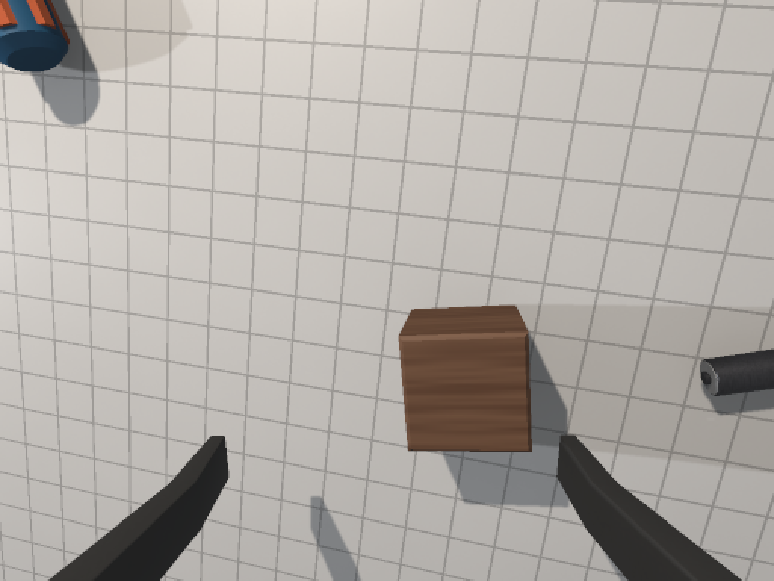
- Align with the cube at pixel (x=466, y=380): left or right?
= right
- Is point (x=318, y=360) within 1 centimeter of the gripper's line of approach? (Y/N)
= N
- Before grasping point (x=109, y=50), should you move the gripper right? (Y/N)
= N
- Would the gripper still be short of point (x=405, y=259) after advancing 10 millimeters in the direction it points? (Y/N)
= Y
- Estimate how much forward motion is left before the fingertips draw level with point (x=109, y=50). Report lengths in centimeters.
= 4.8
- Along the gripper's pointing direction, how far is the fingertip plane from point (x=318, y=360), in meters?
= 0.033
